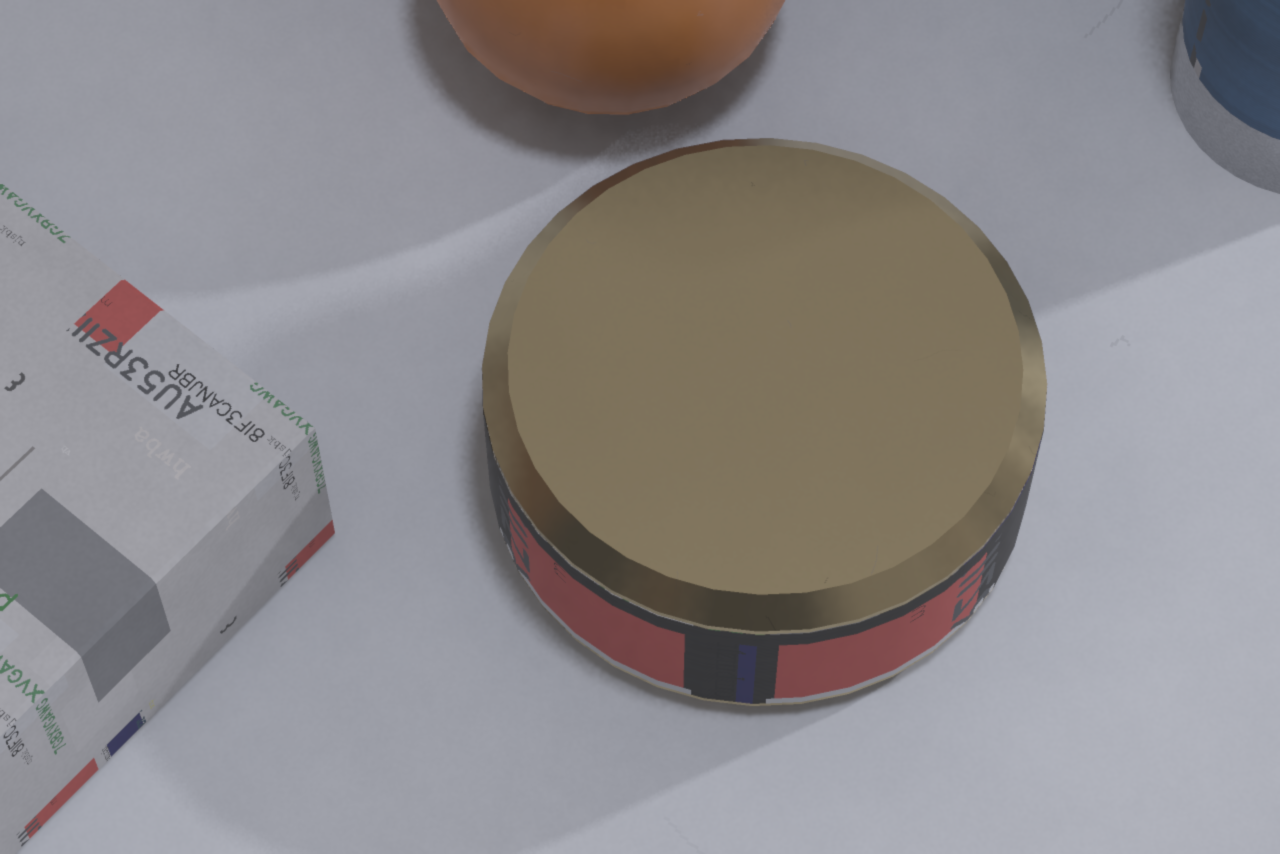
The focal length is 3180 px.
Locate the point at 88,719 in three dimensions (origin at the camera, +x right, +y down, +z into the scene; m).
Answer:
(-0.081, 0.043, 0.467)

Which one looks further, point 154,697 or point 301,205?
point 301,205

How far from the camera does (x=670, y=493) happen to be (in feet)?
1.525

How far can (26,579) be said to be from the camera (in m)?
0.457

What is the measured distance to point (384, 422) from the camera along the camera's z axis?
1.674 ft

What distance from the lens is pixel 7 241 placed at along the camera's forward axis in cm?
48.4

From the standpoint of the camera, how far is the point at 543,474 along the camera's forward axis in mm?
466

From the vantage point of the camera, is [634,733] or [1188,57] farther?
[1188,57]

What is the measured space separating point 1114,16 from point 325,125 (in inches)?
5.38

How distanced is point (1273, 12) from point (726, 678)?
134mm

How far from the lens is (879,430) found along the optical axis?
470 millimetres

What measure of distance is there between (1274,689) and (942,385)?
7.1 centimetres

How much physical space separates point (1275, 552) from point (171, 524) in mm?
172

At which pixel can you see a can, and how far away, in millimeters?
(762, 419), 471 millimeters

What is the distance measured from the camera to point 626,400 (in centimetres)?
47.2

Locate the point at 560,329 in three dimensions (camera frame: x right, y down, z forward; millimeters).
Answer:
(-12, -15, 478)

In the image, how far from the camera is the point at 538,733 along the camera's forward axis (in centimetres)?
48.5
